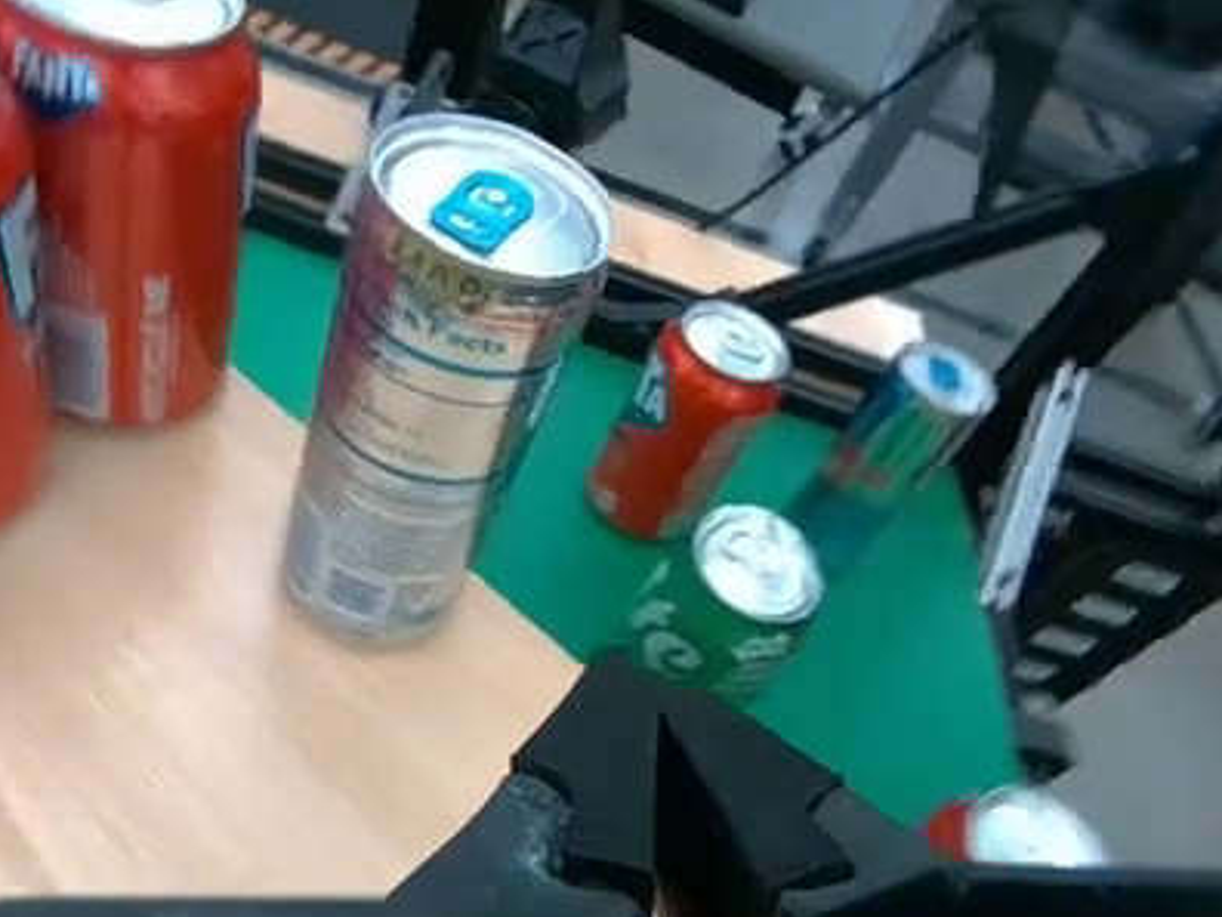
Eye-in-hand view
With a horizontal ruler's zero at the left edge of the photo, which has the smaller reading, the green can at (729, 600) or the blue-tab can at (936, 393)? Answer: the green can
With y measured upward from the image's bottom edge, is the y of the green can at (729, 600) greater than the y of the red can at (714, 368)? Answer: no
Which sideways nudge to the blue-tab can at (936, 393) is the risky one with the green can at (729, 600) nearby, right or left from the camera's view? Answer: left
